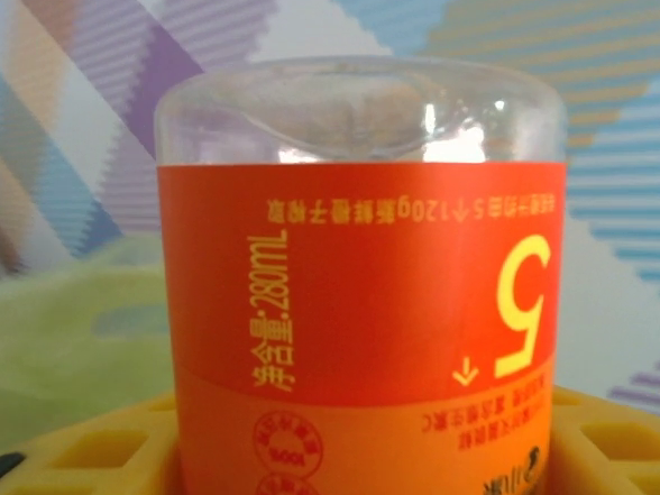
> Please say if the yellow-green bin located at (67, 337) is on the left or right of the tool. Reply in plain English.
To line up with the yellow-green bin located at (67, 337), the gripper must shift left.
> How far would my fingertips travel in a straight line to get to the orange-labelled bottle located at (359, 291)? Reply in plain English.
The straight-line distance between the gripper tips and the orange-labelled bottle located at (359, 291) is 5.3cm.
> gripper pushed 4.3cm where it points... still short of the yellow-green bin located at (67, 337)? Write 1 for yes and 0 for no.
1
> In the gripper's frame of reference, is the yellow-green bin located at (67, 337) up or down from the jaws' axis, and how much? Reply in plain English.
The up/down offset of the yellow-green bin located at (67, 337) from the tool axis, in the end effector's frame, is 5.5cm down.
